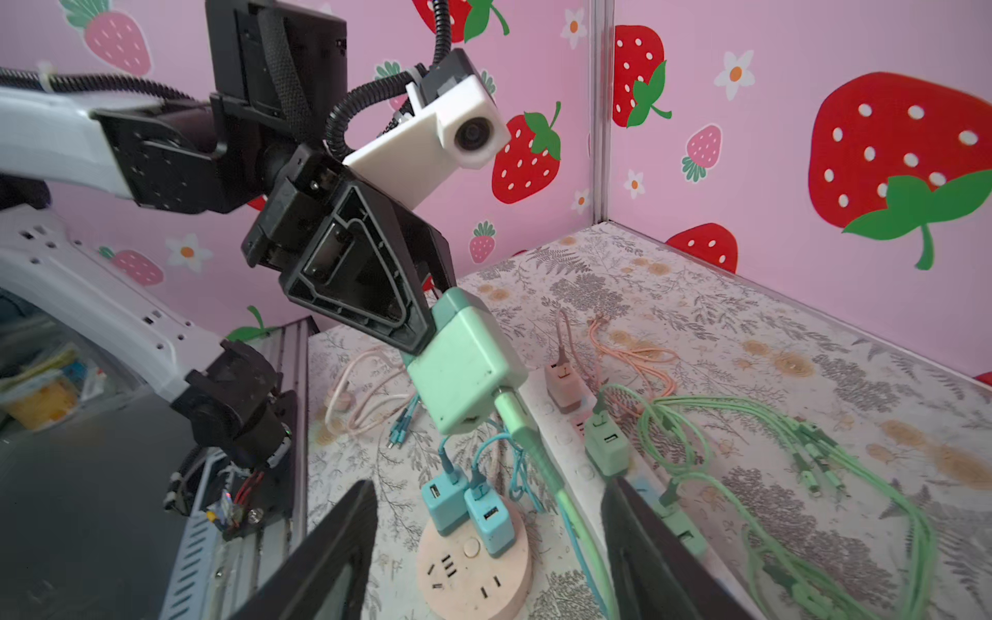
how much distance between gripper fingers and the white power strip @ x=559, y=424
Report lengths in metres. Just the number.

0.318

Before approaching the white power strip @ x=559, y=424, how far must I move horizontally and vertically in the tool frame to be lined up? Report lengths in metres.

0.082 right / 0.204 down

